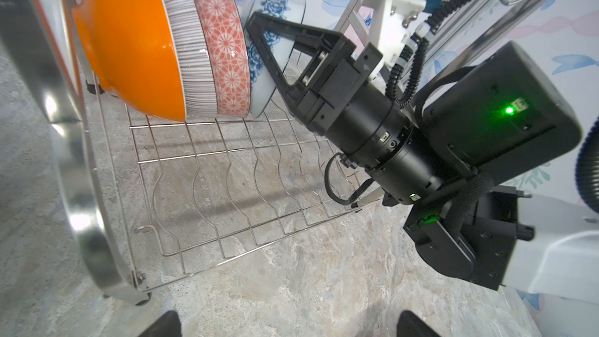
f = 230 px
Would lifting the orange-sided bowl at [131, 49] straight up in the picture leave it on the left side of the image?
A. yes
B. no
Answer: A
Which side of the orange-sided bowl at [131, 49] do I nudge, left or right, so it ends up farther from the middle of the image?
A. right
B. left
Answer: A
